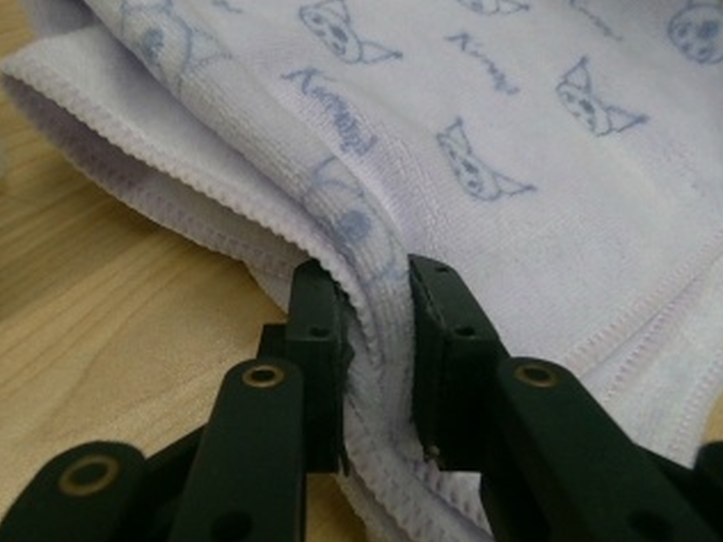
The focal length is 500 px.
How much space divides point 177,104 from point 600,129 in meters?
0.12

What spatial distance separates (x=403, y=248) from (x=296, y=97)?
0.125ft

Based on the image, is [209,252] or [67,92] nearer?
[67,92]

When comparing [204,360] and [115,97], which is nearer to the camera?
[115,97]

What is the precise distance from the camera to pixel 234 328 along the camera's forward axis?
4.61 inches

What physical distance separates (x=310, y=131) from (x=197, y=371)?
59mm

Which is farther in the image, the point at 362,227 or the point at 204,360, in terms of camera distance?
the point at 204,360

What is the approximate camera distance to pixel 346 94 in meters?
0.10

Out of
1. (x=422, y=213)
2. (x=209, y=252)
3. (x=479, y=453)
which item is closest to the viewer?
(x=479, y=453)

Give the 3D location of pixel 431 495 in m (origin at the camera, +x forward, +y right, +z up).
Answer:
(0.087, 0.012, -0.039)

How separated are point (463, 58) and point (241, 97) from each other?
0.08 m

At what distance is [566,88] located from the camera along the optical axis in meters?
0.15

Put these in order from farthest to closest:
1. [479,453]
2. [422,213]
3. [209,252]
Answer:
1. [209,252]
2. [422,213]
3. [479,453]

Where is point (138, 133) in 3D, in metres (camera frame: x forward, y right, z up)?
(0.084, -0.039, 0.024)

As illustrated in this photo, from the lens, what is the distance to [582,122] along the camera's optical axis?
0.14 metres

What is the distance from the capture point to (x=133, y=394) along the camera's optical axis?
105 millimetres

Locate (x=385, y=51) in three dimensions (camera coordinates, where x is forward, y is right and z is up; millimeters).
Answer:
(129, 6, 57)

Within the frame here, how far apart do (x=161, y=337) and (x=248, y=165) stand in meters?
0.05

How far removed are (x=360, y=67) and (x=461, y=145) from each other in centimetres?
3.1

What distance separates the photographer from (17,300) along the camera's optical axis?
0.349 feet

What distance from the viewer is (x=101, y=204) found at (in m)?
0.12

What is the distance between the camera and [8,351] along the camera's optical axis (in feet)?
0.33

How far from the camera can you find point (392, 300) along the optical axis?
8.6 centimetres
